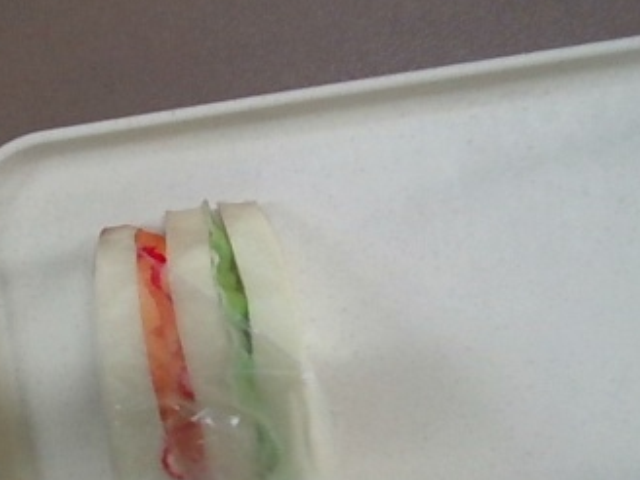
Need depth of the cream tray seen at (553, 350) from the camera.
The camera is 21.9 cm from the cream tray seen at (553, 350).
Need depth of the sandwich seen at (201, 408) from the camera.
The camera is 15.5 cm from the sandwich seen at (201, 408).
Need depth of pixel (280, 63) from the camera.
The camera is 22.1 cm from pixel (280, 63).
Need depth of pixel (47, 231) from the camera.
The camera is 21.6 cm from pixel (47, 231).
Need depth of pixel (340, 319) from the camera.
The camera is 21.8 cm from pixel (340, 319).
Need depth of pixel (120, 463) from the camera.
The camera is 15.5 cm from pixel (120, 463).
